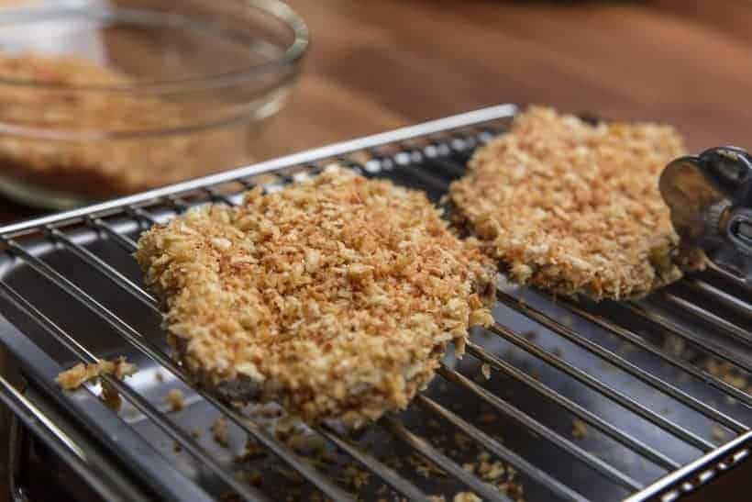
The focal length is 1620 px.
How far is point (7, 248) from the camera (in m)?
0.563
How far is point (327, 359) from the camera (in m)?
0.488
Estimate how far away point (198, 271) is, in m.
0.519
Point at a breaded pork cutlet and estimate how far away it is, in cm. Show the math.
Pixel: (316, 295)
Opposite edges: (149, 284), (490, 297)
Apparent size = √((490 − 149)² + (297 − 284)²) = 341 px
Actual size ≈ 11.0 cm
Depth = focal length × actual size ÷ apparent size = 1620 × 11.0 ÷ 341 = 52.3 cm
